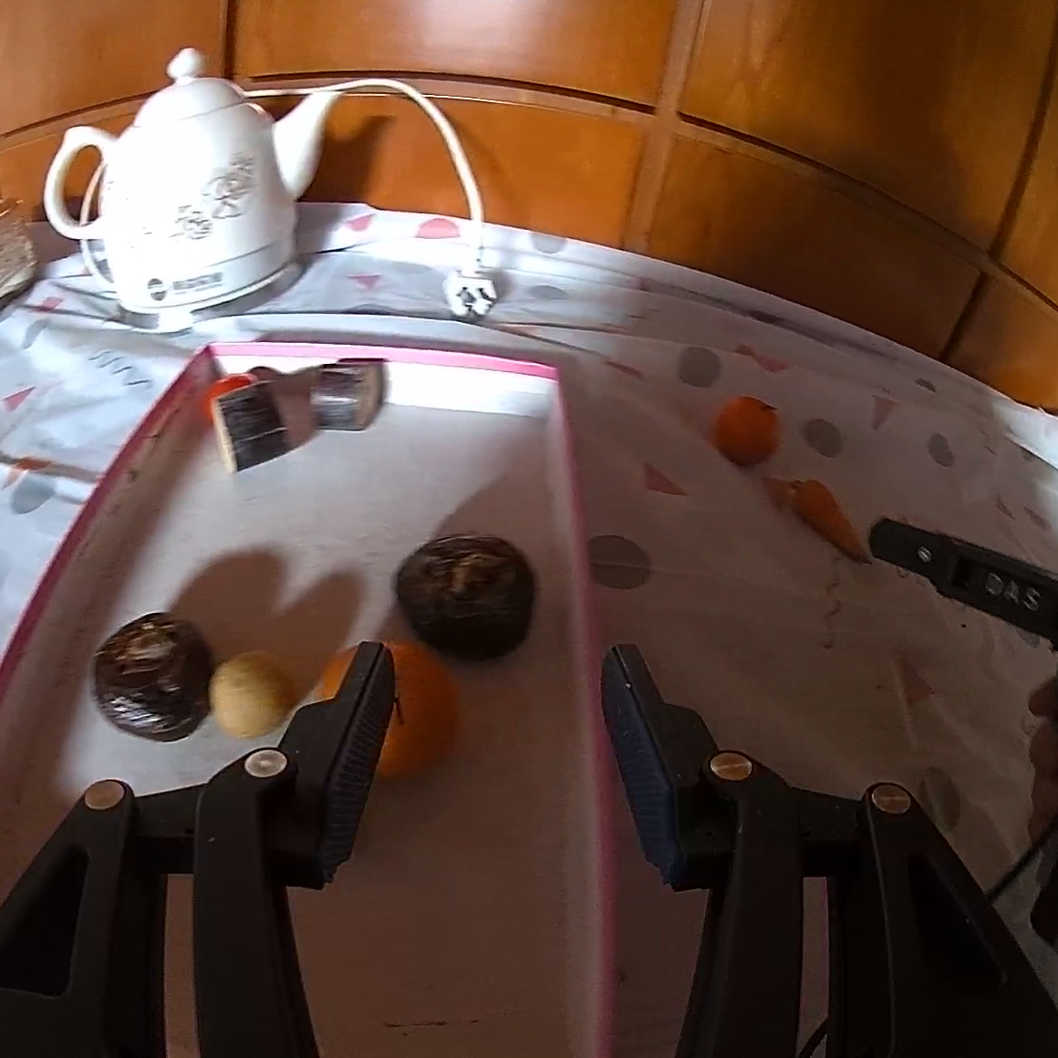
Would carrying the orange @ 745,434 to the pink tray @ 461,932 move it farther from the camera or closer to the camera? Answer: closer
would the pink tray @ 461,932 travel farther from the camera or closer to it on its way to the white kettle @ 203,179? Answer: farther
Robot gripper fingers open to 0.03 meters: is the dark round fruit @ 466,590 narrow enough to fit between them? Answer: no
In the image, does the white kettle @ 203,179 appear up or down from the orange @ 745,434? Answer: up
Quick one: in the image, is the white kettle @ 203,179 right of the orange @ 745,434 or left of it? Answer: left
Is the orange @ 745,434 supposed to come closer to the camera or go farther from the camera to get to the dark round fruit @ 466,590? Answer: closer
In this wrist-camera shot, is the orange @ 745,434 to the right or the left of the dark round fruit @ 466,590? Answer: right
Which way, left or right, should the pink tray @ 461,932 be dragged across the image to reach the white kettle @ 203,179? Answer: left
